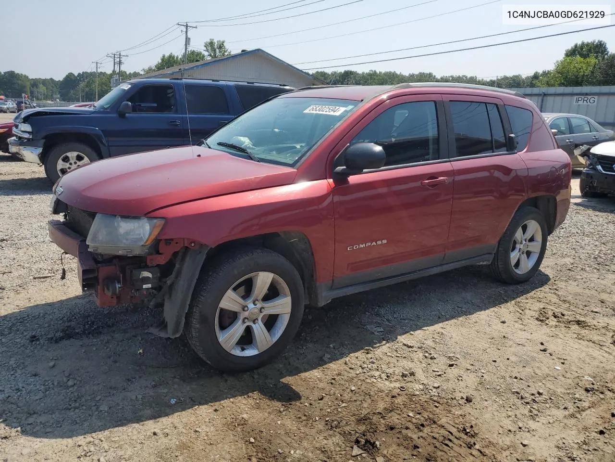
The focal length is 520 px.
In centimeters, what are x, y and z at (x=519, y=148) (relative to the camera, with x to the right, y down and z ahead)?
(207, -80, 507)

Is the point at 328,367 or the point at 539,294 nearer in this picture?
the point at 328,367

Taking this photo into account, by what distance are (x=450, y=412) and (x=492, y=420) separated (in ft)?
0.80

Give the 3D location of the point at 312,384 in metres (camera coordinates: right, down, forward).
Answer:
(0.03, 1.00, 3.39)

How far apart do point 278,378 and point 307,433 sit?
0.62 meters

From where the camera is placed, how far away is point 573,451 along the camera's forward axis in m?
2.85

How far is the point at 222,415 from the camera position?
9.89 ft

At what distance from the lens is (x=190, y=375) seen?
11.2ft

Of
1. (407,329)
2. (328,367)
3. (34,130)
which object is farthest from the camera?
(34,130)

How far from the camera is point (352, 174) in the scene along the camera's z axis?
12.1 ft

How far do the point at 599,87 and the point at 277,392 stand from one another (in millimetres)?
27855

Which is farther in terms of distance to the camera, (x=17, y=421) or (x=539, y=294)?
(x=539, y=294)

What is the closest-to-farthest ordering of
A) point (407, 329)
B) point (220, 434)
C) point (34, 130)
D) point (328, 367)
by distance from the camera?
point (220, 434)
point (328, 367)
point (407, 329)
point (34, 130)

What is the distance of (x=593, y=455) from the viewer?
111 inches

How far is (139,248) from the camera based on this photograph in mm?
3035

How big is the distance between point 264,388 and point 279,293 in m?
0.63

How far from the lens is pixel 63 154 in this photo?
30.8 ft

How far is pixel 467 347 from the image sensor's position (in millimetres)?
3992

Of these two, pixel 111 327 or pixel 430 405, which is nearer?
pixel 430 405

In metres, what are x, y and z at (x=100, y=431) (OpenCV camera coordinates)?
(-1.12, 1.08, 2.80)

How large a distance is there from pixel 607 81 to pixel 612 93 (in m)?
36.7

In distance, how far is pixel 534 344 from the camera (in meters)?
4.10

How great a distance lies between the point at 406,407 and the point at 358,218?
134cm
